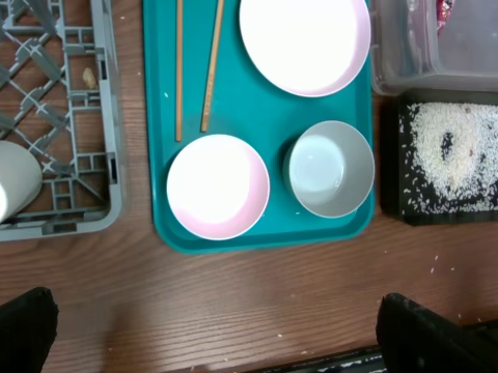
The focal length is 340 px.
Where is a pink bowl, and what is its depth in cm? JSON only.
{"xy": [218, 184], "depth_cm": 41.2}
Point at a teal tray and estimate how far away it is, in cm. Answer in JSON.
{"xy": [259, 114], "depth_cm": 44.0}
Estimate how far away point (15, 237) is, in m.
0.29
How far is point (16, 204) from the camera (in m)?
0.30
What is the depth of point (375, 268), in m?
0.49
